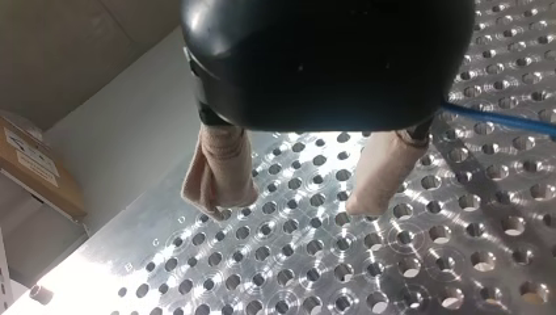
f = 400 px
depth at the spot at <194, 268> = 21.4 centimeters.
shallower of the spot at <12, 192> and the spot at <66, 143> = The spot at <12, 192>.
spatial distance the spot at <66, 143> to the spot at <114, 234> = 187.0 centimeters.
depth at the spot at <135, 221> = 25.8 centimeters.
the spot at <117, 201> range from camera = 143.4 centimeters.
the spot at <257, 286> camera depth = 19.0 centimeters.
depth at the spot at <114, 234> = 25.8 centimeters.
